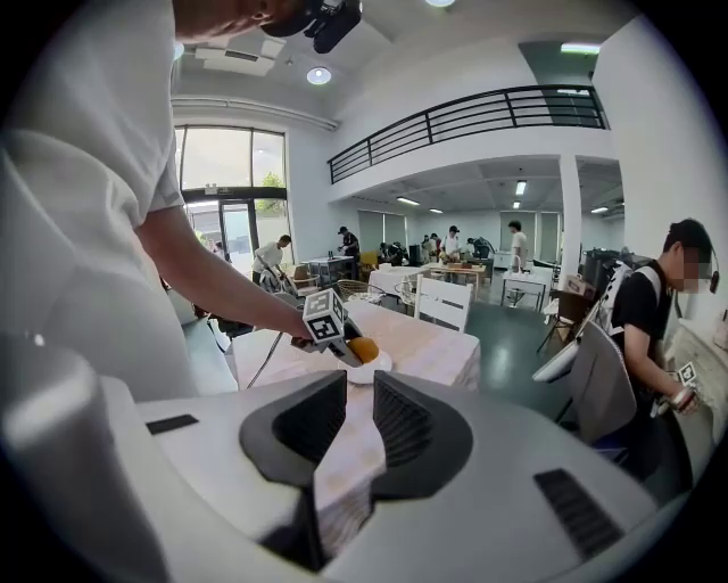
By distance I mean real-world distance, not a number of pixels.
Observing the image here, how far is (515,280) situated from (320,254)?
4.627 metres

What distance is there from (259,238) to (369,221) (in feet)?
11.986

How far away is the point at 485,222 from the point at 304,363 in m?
7.227

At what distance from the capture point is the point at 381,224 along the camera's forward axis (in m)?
6.354

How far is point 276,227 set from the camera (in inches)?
163.67

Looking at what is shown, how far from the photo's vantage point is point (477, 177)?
114.82 inches

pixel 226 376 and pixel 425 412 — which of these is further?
pixel 226 376

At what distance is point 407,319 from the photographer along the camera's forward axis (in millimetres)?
744

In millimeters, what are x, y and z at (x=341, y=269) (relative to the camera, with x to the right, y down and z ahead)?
(-515, -396, 3967)

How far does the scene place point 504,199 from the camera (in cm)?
410.6

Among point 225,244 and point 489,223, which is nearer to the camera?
point 225,244

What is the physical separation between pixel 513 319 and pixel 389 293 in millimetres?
1964

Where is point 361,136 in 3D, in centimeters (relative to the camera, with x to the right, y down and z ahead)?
(-7.0, -382.9, 356.4)

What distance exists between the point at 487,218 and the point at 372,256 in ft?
14.917

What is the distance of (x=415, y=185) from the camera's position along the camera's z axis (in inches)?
152.64

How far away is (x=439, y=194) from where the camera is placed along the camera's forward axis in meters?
4.425

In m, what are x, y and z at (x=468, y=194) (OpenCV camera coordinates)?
(2.979, -2.636, 4.138)

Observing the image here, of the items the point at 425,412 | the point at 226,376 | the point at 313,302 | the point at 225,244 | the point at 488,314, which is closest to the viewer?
the point at 425,412

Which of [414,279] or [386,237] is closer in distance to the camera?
[414,279]

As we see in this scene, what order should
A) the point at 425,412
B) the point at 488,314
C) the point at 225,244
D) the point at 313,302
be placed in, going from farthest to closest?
1. the point at 225,244
2. the point at 488,314
3. the point at 313,302
4. the point at 425,412

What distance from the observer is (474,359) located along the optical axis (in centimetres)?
49.3

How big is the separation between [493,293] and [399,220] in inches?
182.10

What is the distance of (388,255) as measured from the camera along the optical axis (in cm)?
589.1
